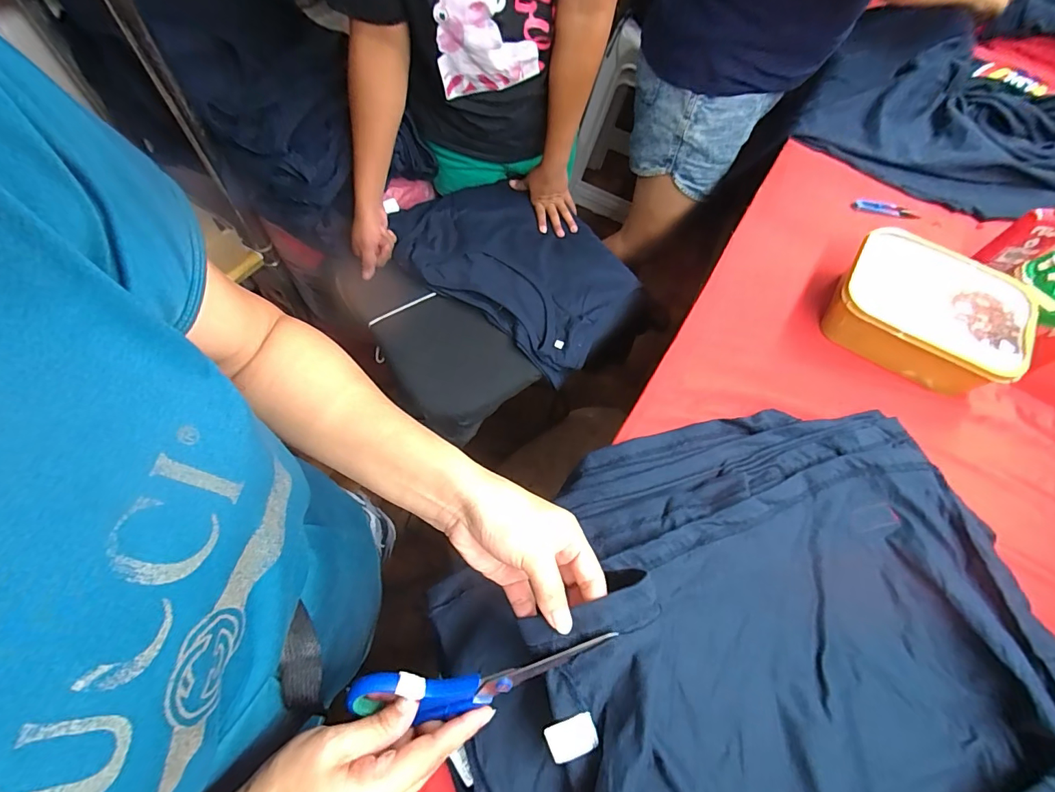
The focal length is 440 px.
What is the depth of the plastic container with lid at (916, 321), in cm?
55.7
